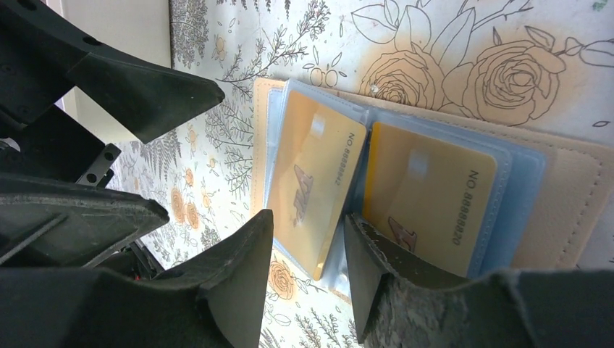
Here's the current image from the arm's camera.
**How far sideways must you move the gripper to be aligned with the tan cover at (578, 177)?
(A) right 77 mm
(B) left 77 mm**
(A) right 77 mm

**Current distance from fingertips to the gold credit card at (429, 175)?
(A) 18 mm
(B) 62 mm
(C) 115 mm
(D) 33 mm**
(B) 62 mm

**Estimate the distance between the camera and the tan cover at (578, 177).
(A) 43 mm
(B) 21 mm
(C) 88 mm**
(C) 88 mm

